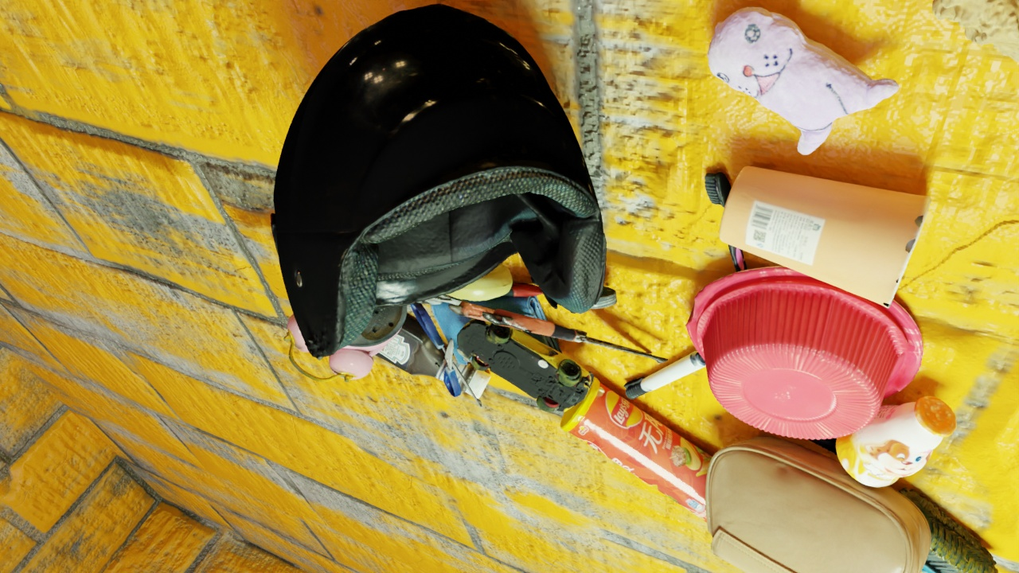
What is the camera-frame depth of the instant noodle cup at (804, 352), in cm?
62.4
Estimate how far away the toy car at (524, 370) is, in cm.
79.0
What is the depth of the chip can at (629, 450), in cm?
84.3
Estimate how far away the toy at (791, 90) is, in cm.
46.3
